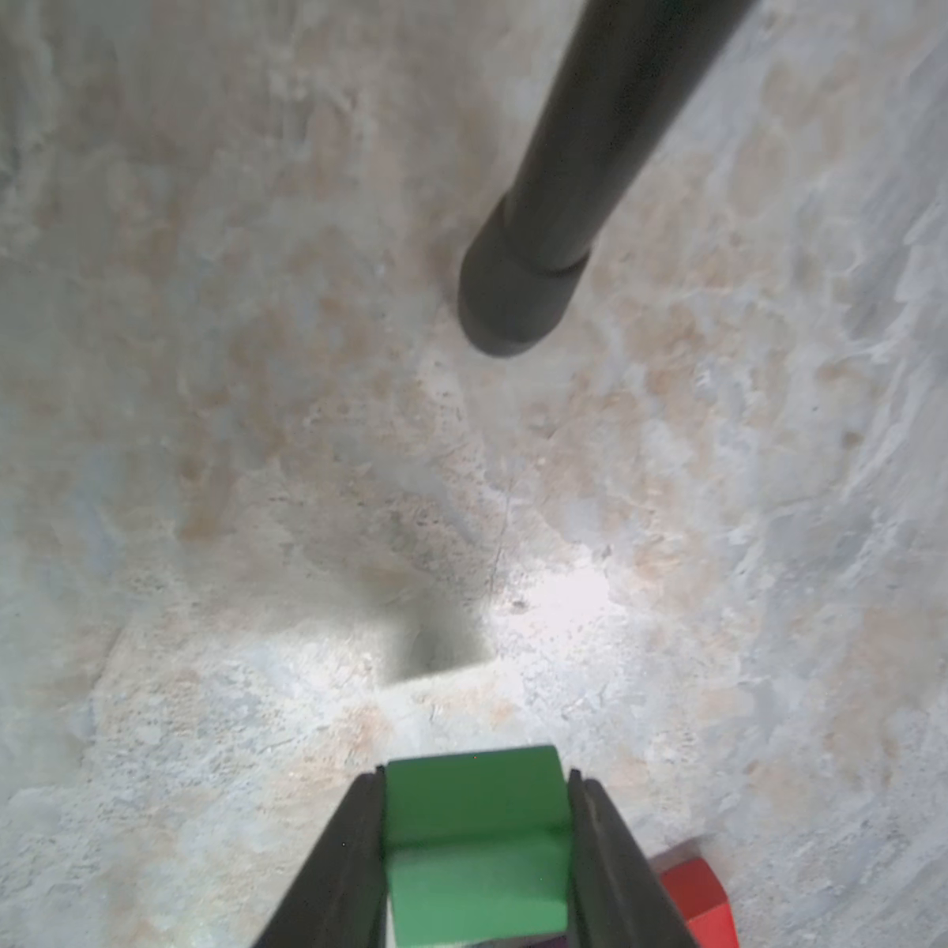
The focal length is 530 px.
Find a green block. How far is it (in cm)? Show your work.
Position in the image: (482, 890)
Edge pixels: (391, 900), (568, 879)
Span in pixels = sqrt((568 - 391)^2 + (900 - 879)^2) = 178 px
True span: about 2.7 cm
Distance = focal length * true span / span in pixels = 530 * 2.7 / 178 = 8.0 cm
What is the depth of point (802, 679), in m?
0.14
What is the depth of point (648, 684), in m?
0.13
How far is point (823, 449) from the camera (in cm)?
12.0
